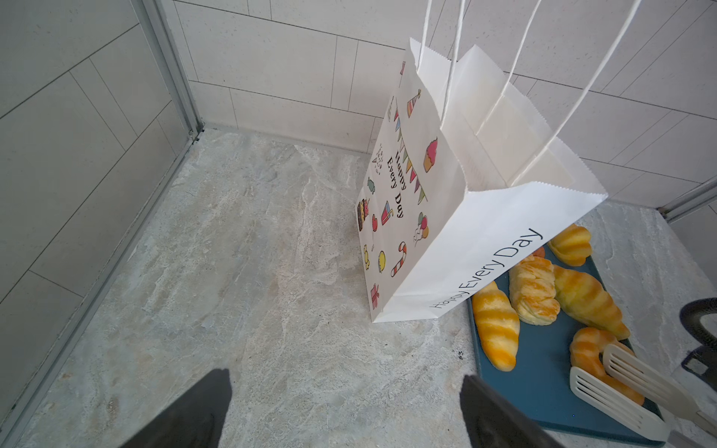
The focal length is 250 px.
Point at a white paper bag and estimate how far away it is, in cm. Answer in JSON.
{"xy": [449, 226], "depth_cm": 18.9}
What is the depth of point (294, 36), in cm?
44.2
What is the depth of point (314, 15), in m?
0.416
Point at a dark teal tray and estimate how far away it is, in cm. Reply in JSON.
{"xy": [534, 386], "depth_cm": 36.8}
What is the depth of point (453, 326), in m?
0.400
